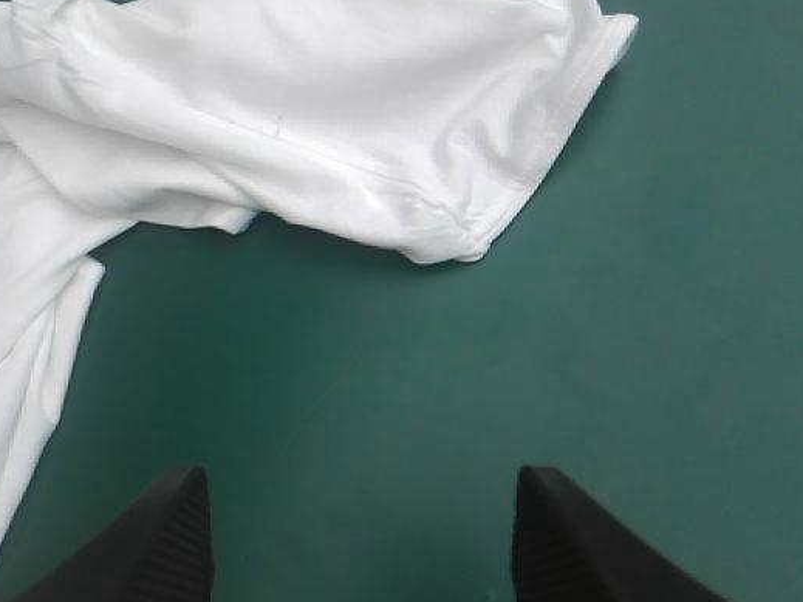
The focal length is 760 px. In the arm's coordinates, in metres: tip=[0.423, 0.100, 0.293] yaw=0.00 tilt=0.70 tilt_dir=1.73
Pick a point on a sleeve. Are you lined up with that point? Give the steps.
Sleeve: at (472, 95)
Spot straight below the gripper: (410, 558)
Gap right in the image ≈ 0.030 m
Gap up in the image ≈ 0.198 m
Image right, in the arm's axes = (cos(yaw), sin(yaw)) = (cos(0.00), sin(0.00)) = (1.000, 0.000)
Image up, in the arm's axes = (-sin(yaw), cos(yaw)) = (0.000, 1.000)
Move = gap right · image right + gap up · image up = 0.030 · (1.000, 0.000) + 0.198 · (0.000, 1.000) = (0.030, 0.198) m
New position = tip + move = (0.423, 0.100) + (0.030, 0.198) = (0.453, 0.298) m
Distance to move = √(0.030² + 0.198²) = 0.200 m
Lined up (within 0.02 m)? 0.200 ≥ 0.02, so no
